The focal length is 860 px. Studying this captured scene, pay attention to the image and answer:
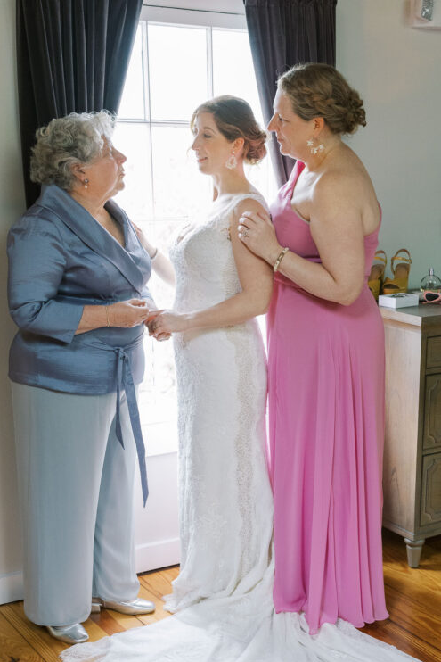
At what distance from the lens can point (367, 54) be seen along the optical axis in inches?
139

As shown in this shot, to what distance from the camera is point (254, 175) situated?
3.43 meters

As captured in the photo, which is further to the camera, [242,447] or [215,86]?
[215,86]

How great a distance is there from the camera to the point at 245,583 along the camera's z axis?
109 inches

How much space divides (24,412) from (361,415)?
3.46 ft

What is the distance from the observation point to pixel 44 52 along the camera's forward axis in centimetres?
270

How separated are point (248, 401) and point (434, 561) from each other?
45.2 inches

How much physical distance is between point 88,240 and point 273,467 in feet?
3.05

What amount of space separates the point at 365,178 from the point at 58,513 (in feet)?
4.62

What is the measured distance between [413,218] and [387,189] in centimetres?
21

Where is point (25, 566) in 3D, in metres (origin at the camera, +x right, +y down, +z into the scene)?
(-0.63, 0.76, 2.77)

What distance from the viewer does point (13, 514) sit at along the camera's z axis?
118 inches

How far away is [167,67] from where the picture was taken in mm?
3160

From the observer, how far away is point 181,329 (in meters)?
2.70

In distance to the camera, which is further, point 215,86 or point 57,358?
point 215,86

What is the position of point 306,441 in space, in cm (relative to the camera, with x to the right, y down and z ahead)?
(27, 35, 268)

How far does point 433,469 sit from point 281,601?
0.87 meters

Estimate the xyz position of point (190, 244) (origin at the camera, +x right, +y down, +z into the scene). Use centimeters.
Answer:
(-9, -27, 269)

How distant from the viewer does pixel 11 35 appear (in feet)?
9.13

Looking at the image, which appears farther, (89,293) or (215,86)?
(215,86)

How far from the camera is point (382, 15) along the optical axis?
139 inches
